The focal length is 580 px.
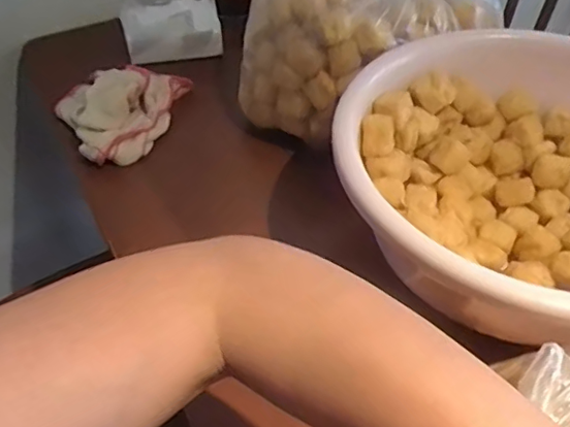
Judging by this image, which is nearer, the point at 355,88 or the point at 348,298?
the point at 348,298

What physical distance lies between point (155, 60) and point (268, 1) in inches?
8.57

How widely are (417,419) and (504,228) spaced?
1.166 ft

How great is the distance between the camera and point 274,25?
587mm

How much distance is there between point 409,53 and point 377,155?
12.2cm

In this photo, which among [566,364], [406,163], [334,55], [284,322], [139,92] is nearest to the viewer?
[284,322]

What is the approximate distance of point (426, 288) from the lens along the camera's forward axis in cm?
46.5

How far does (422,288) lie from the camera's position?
0.47 metres

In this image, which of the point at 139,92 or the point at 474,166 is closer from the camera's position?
the point at 474,166

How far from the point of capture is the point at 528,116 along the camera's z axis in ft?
1.88

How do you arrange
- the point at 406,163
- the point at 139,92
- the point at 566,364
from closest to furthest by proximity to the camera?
the point at 566,364 → the point at 406,163 → the point at 139,92

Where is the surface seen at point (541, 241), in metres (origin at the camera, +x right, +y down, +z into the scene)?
(0.231, 0.026, 0.524)

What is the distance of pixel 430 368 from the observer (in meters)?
0.23

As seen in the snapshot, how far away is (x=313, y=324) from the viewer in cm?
23.8

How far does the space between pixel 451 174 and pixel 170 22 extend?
1.268ft

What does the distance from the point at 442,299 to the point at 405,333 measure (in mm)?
231

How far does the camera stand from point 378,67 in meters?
0.54

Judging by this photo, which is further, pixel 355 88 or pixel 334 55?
pixel 334 55

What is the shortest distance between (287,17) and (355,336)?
0.42m

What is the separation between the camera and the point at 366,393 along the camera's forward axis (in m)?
0.23

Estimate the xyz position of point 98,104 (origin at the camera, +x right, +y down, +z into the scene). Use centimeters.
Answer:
(-20.3, -11.9, 63.5)

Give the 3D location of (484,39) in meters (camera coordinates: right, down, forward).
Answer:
(0.198, -0.173, 0.577)

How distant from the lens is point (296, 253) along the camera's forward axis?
0.27 meters
